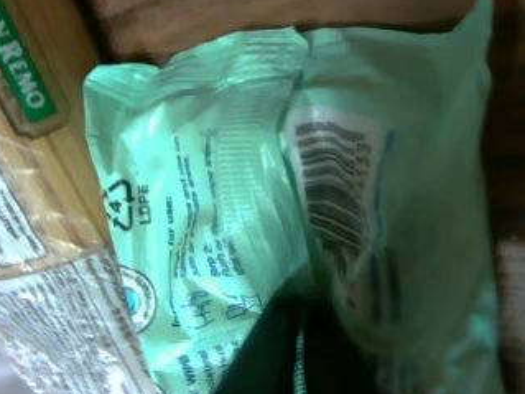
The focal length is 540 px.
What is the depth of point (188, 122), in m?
0.087
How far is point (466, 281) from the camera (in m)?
0.083
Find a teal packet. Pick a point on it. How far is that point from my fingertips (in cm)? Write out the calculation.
Where the fingertips would meet: pixel (301, 326), depth ~ 9.5 cm
Teal packet: pixel (283, 147), depth ~ 7.5 cm
Forward = object depth - fingertip depth = 7.5 - 9.5 = -2.0 cm
Right of the fingertips ~ -0.2 cm
Down from the fingertips ~ -3.2 cm
Total distance = sqrt(forward**2 + right**2 + down**2) = sqrt((-2.0)**2 + (-0.2)**2 + (-3.2)**2) = 3.8 cm
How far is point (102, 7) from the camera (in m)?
0.110
